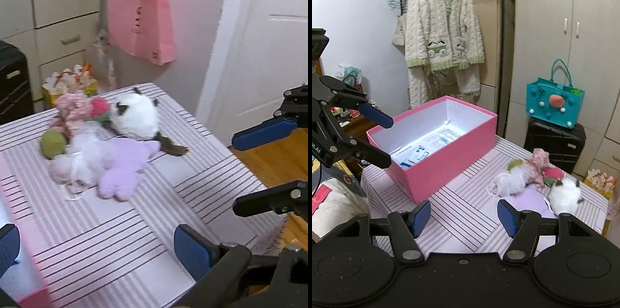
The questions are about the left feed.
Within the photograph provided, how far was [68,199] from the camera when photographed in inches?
15.12

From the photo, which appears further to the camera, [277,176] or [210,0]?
[277,176]

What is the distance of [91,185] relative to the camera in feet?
1.324

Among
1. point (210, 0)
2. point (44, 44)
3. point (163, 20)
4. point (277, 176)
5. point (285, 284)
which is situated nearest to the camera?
point (285, 284)

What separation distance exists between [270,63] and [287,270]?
127.7 centimetres

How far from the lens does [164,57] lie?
1006 millimetres

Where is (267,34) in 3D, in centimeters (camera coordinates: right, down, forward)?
(46.0, -45.8, 102.8)

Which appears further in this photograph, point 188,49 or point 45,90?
point 45,90

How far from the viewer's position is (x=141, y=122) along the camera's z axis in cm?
45.2

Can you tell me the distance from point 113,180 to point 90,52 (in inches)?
42.67

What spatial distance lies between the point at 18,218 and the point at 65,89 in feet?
3.216

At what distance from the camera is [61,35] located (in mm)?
1184

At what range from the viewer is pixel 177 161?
0.470m

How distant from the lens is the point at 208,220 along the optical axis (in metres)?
0.402

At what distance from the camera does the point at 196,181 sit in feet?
1.473

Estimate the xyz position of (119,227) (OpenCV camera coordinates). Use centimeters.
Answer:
(-4.3, 9.5, 36.9)

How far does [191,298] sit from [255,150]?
1.543 m

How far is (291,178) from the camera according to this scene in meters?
1.407

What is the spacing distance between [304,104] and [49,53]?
1199 millimetres

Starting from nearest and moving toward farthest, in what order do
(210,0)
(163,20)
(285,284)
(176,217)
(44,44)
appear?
(285,284), (176,217), (210,0), (163,20), (44,44)

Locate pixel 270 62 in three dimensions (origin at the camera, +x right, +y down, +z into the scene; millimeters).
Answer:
(523, -391, 1175)

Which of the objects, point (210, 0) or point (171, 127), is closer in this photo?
point (171, 127)

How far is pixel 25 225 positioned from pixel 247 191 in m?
0.333
